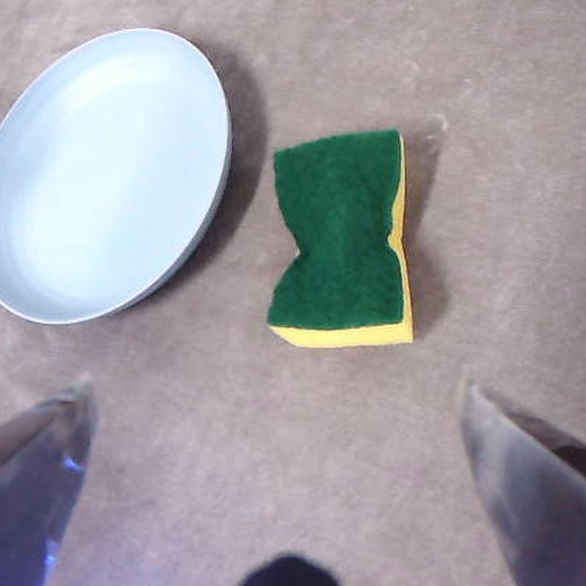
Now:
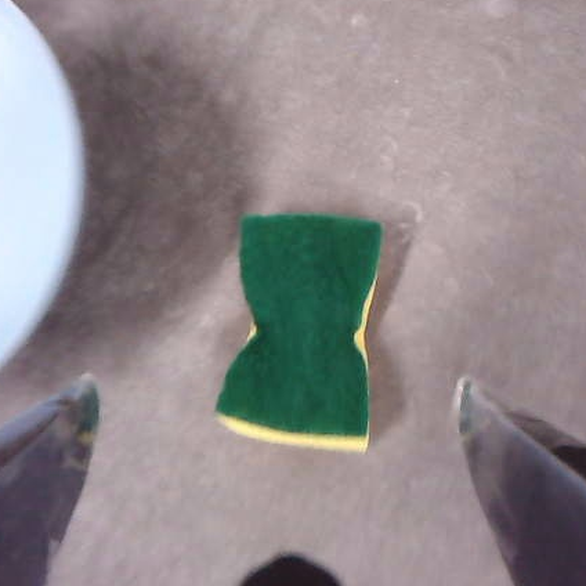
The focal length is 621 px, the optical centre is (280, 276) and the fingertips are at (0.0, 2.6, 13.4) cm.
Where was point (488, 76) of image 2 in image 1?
out of view
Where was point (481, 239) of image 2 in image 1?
[508, 133]
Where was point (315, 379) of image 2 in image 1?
[349, 277]
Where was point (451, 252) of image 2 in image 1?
[479, 151]
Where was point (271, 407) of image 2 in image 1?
[313, 309]
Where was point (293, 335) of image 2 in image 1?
[327, 243]
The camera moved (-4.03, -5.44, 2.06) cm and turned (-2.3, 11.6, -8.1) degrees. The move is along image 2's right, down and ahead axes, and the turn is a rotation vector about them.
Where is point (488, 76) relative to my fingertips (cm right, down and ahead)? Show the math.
Match in image 1: out of view, so can't triangulate
Depth by eye ≈ 33.3 cm
Right of the camera = (x - centre x) * depth / focal length = (488 - 280) * 33.3 / 621 = 11.2 cm
Down from the camera = (y - centre y) * depth / focal length = (76 - 276) * 33.3 / 621 = -10.7 cm
Offset = (right, down, depth) - fingertips = (11.2, -10.7, 33.3) - (0.0, 2.6, 13.4) = (11.2, -13.3, 19.9) cm
Would closing now pinch that exact spot? no
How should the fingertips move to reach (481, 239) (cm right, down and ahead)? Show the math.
Match in image 1: (508, 133)
Lens distortion: small
Corrected for the turn = (508, 133) rotated by (2.3, -11.6, 8.1) degrees = (394, 139)
Disparity in y = 139 - 239 = -100 px
Pixels from centre = 139 - 276 = -137 px
Depth = (focal length * move down - pixels from centre * move ahead) / disparity = (621 * (-5.44) - (-137) * 2.06) / (-100) = (-3378.24 - (-282.22)) / (-100) = -3096.02 / (-100) = 31.0 cm
Right of the camera = (x - centre x) * depth / focal length = (481 - 280) * 31.0 / 621 = 10.0 cm
Down from the camera = (y - centre y) * depth / focal length = (239 - 276) * 31.0 / 621 = -1.8 cm
Offset = (right, down, depth) - fingertips = (10.0, -1.8, 31.0) - (0.0, 2.6, 13.4) = (10.0, -4.4, 17.6) cm
Would closing now pinch that exact spot? no
